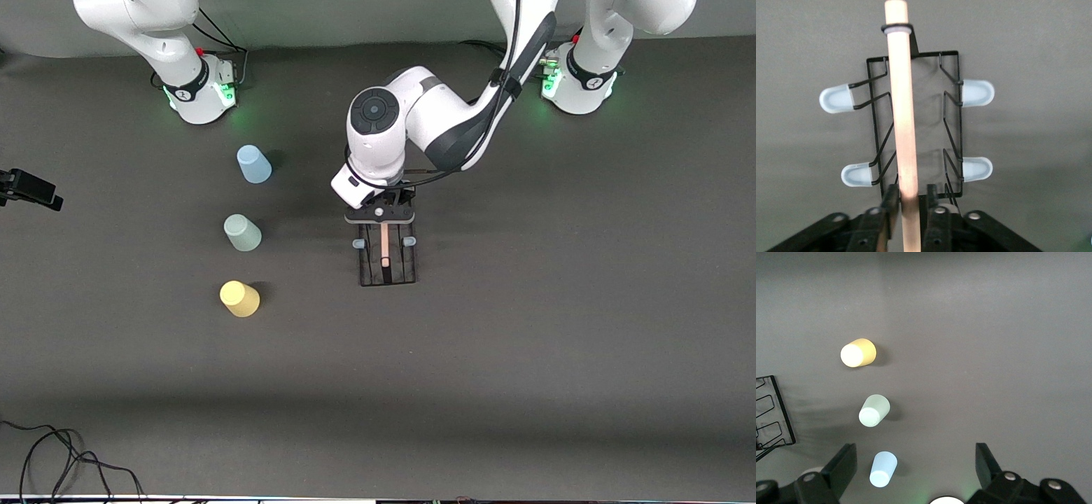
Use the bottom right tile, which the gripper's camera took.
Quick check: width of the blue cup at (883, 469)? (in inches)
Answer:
2.7 inches.
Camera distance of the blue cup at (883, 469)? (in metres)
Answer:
0.587 metres.
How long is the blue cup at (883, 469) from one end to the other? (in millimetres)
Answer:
107 millimetres.
